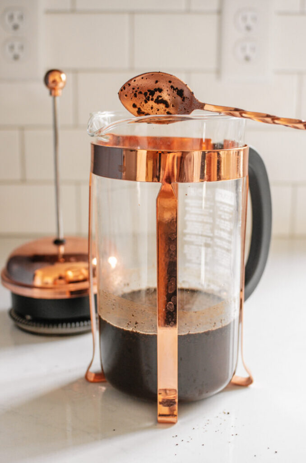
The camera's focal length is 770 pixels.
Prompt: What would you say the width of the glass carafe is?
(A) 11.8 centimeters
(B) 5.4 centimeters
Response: A

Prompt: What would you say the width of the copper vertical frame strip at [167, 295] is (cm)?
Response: 1.2 centimeters

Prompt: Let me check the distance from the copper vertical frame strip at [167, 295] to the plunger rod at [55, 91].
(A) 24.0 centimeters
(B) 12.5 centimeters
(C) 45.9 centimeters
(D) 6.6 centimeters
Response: A

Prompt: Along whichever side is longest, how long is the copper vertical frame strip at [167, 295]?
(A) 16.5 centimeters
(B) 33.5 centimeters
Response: A

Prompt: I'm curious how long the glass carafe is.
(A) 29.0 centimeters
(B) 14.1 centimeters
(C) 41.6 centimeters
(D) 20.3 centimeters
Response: D

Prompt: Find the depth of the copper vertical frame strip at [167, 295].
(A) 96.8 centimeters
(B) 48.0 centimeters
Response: B

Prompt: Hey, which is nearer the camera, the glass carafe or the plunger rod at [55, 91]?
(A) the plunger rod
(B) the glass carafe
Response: B

